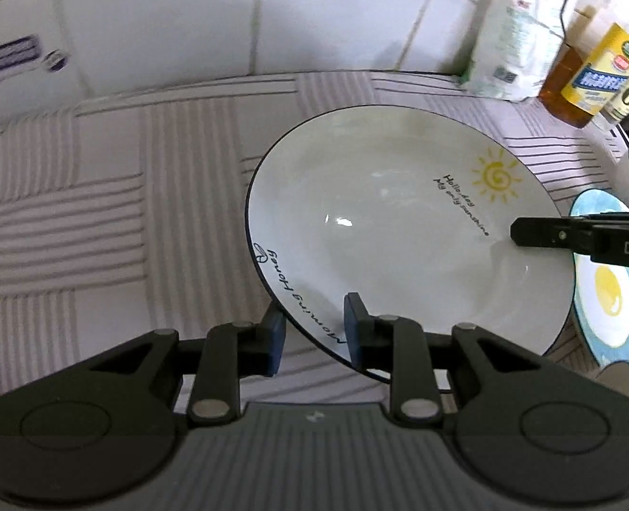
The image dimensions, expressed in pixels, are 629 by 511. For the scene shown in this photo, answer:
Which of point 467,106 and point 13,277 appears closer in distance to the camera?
point 13,277

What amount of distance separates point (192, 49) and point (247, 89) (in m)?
0.055

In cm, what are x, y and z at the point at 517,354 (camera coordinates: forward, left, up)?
(7.7, -5.0, -2.6)

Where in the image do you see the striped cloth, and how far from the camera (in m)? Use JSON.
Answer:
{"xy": [69, 224], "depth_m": 0.190}

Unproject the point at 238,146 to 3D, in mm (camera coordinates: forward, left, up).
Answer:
(236, 52, 74)

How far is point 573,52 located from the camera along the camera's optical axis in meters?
0.290

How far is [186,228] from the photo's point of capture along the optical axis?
208 millimetres

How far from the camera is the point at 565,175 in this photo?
30.6cm

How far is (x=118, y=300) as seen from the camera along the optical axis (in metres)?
0.184

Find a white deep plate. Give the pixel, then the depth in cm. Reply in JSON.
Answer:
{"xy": [381, 224], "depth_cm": 18.4}

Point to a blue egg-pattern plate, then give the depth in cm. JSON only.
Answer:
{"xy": [615, 304], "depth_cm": 25.1}

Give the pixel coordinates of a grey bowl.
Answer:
(619, 377)

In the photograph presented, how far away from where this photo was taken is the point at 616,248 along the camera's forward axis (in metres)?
0.119

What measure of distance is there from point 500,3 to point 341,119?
0.215 meters

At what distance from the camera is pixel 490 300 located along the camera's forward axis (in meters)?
0.178

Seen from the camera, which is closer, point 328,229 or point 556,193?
point 328,229

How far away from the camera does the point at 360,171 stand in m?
0.185

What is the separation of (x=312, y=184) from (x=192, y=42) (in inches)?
6.05

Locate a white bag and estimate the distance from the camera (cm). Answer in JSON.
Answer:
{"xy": [514, 41], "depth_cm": 24.3}

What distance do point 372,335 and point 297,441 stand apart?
0.169 ft

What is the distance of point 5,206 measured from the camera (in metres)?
0.180

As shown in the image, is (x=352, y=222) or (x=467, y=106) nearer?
(x=352, y=222)
